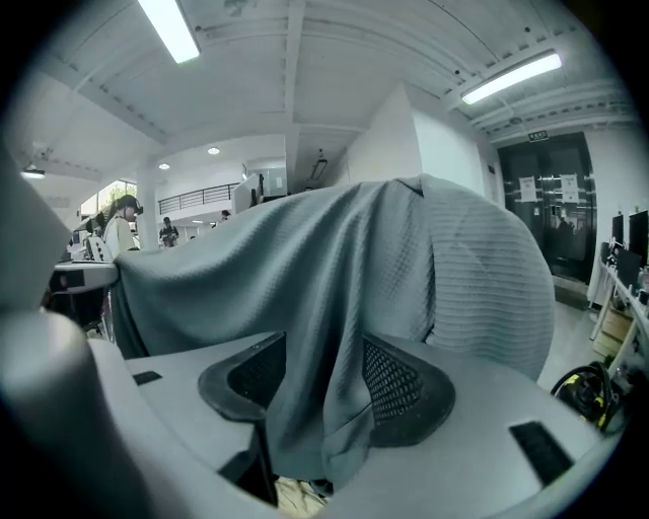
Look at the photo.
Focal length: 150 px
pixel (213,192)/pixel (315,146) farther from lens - Pixel (213,192).
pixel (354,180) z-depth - 294 centimeters.
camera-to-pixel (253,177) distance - 594 centimeters.
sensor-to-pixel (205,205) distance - 676 centimeters.
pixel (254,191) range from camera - 570 centimeters.
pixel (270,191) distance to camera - 723 centimeters.
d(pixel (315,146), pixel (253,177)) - 434 centimeters.
